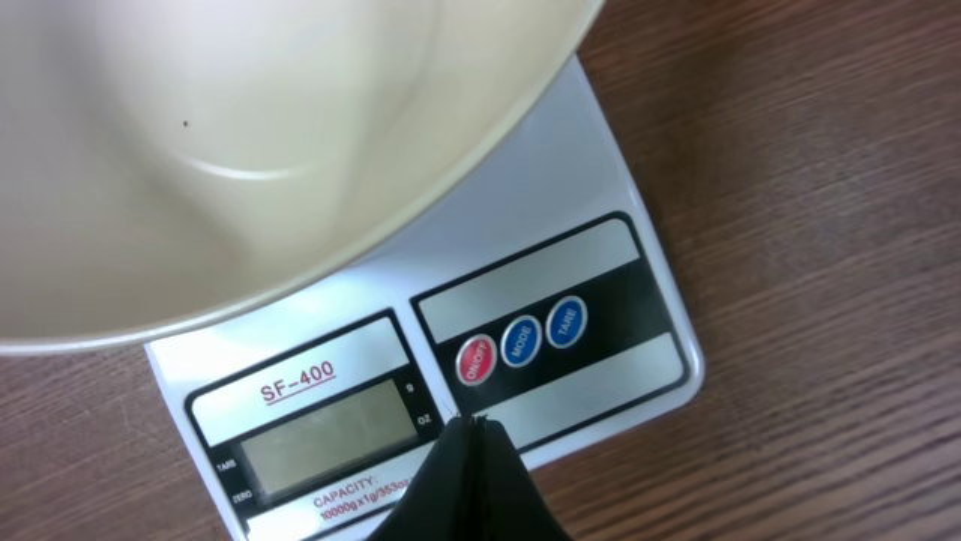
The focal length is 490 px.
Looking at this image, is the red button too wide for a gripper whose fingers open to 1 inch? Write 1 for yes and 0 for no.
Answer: 0
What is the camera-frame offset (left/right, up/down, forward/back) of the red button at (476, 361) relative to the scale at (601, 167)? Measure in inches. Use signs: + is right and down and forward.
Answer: -1.4, +2.2, +0.1
